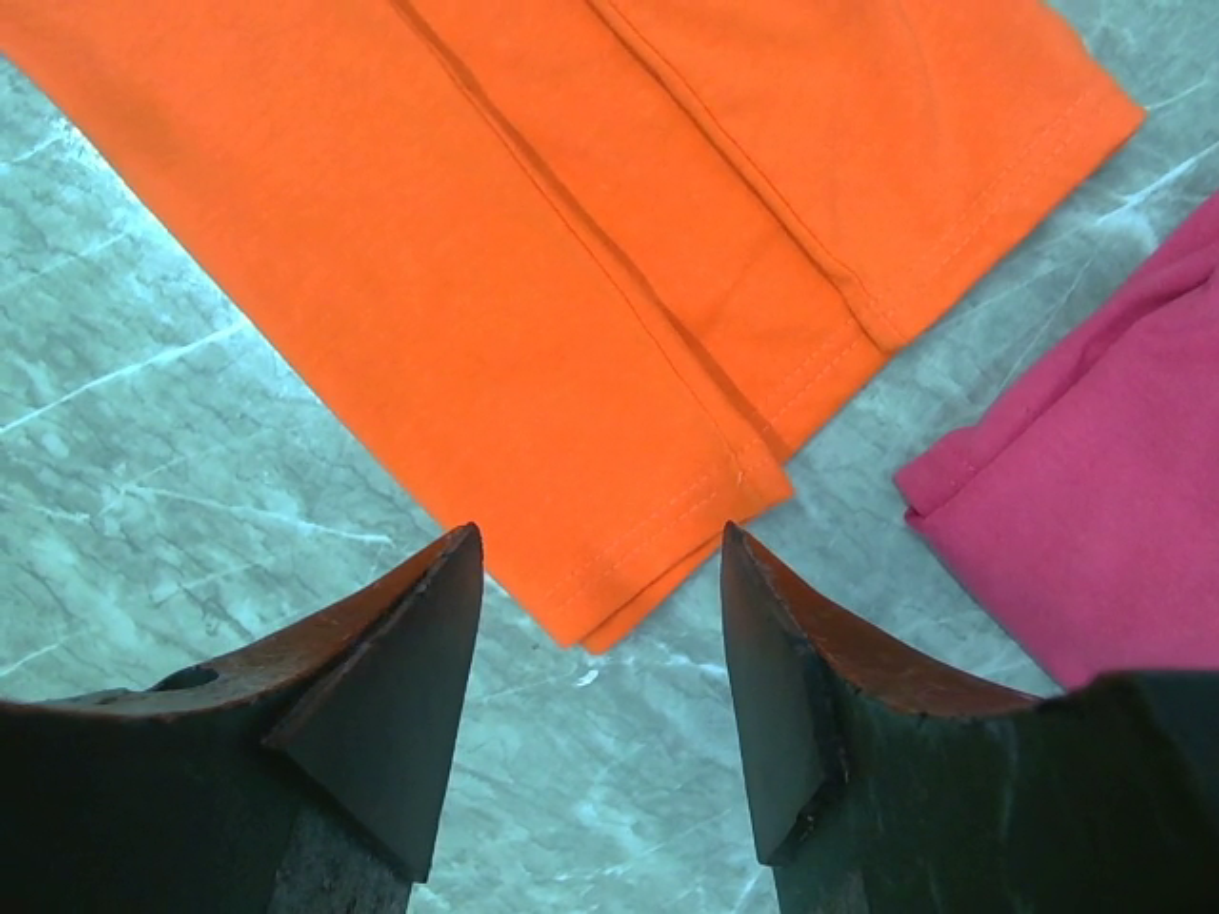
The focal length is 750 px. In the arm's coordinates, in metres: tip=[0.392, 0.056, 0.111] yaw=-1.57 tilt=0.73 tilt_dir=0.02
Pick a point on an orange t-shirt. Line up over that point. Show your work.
Orange t-shirt: pixel (585, 252)
Where the gripper would land: (618, 468)
Error right in the picture ~ -0.009 m
Error up in the picture ~ 0.068 m
Picture right, in the arm's axes = (cos(yaw), sin(yaw)) = (cos(-1.57), sin(-1.57)) = (0.001, -1.000)
Picture up, in the arm's axes = (-sin(yaw), cos(yaw)) = (1.000, 0.001)
Move = error right * picture right + error up * picture up = -0.009 * (0.001, -1.000) + 0.068 * (1.000, 0.001) = (0.068, 0.009) m
Target = tip + move = (0.392, 0.056) + (0.068, 0.009) = (0.460, 0.065) m
Distance to move = sqrt(0.068**2 + 0.009**2) = 0.069 m
Lined up already (within 0.02 m)? 0.069 >= 0.02, so no
